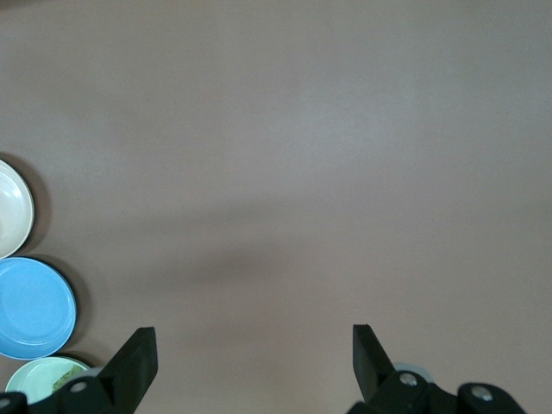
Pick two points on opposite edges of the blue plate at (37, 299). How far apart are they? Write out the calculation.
Physical size ≈ 18.6 cm
Edges: (37, 261), (37, 357)
Size in the image = 357 − 261 = 96 px
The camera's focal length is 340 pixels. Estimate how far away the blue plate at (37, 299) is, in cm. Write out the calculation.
Distance = focal length × physical size ÷ size in the image = 340 × 18.6 ÷ 96 = 65.9 cm
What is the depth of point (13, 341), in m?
0.636
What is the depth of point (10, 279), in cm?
62.7
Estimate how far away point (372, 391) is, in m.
0.117
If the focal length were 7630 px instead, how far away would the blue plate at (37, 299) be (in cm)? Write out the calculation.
Distance = focal length × physical size ÷ size in the image = 7630 × 18.6 ÷ 96 = 1478.3 cm
